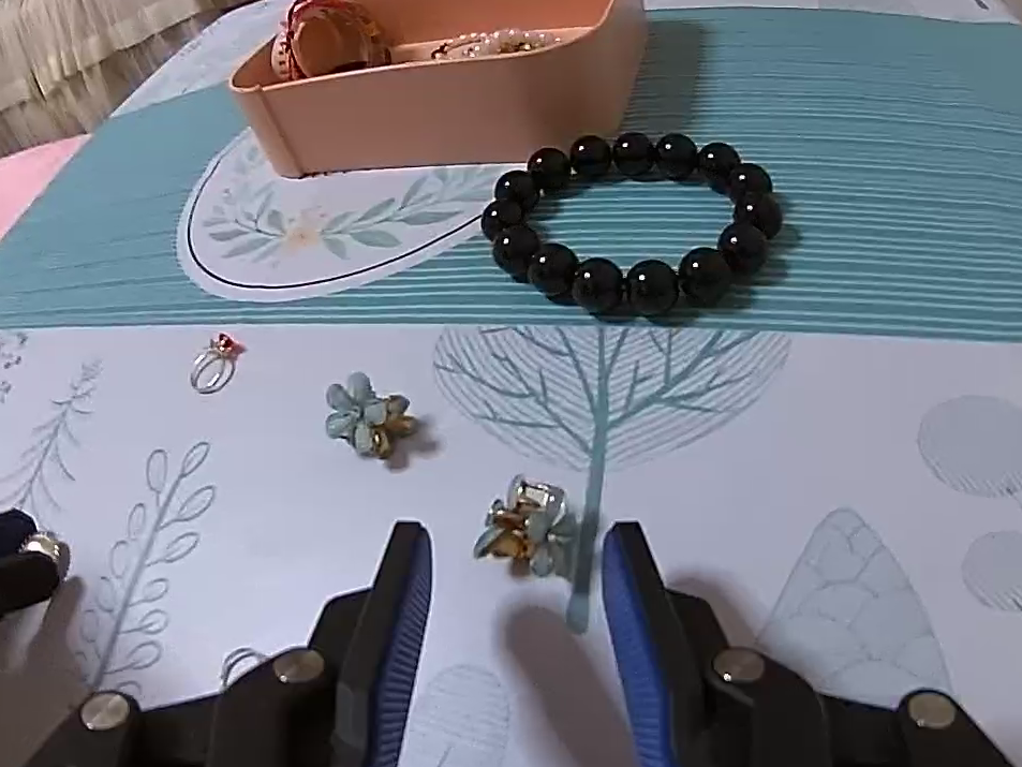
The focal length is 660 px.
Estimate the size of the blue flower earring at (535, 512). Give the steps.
Actual size ≈ 2.1 cm
Edge pixels: (519, 567), (545, 482)
Size in the image = √((545 - 519)² + (567 - 482)²) = 89 px
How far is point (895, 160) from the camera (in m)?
0.202
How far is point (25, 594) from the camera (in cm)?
15.7
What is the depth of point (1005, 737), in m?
0.092
